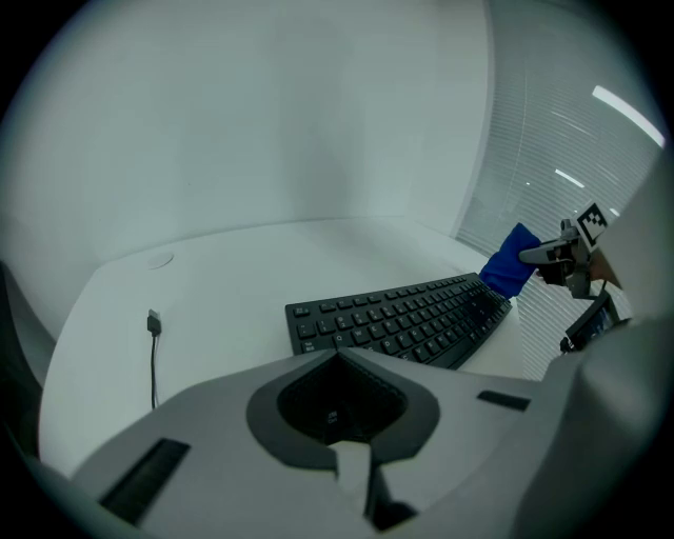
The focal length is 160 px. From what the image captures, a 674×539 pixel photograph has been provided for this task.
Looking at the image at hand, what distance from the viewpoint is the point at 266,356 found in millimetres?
142

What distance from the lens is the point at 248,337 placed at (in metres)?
0.153

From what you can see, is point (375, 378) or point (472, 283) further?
point (472, 283)

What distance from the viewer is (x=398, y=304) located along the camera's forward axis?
0.195 metres

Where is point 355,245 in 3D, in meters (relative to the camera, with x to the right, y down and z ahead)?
(0.043, -0.057, 0.382)

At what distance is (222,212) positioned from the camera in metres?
0.311

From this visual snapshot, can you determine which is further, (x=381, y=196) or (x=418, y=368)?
(x=381, y=196)

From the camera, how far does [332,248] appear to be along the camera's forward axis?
0.349 metres

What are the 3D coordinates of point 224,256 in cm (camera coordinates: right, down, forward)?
(-21.1, -2.4, 26.1)

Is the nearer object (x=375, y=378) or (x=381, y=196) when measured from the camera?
(x=375, y=378)

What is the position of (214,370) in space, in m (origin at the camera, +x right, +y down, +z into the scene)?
(-0.119, 0.098, 0.115)

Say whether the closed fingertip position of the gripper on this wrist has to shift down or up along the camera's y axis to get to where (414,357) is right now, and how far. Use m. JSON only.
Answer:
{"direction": "down", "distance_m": 0.037}

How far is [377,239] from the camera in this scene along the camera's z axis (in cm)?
44.2

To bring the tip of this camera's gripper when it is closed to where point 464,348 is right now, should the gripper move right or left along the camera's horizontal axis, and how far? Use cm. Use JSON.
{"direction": "right", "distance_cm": 15.0}

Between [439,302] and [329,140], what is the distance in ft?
1.557

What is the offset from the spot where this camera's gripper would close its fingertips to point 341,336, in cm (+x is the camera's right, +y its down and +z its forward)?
(-0.4, 1.3, 3.9)

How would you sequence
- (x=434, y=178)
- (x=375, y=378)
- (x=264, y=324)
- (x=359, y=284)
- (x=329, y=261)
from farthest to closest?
1. (x=434, y=178)
2. (x=329, y=261)
3. (x=359, y=284)
4. (x=264, y=324)
5. (x=375, y=378)

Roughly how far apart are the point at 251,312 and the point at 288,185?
338 millimetres

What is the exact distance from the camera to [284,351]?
150 millimetres

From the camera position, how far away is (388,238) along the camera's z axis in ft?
1.527

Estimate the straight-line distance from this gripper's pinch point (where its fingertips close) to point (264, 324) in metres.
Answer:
0.112

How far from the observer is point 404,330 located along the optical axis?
0.548 ft

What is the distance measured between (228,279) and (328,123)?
452mm

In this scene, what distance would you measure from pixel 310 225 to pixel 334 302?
12.43 inches

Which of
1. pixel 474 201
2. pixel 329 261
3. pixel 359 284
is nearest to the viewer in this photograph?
pixel 359 284

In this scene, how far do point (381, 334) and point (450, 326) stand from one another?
0.108 metres

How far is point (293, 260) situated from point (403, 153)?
66.4cm
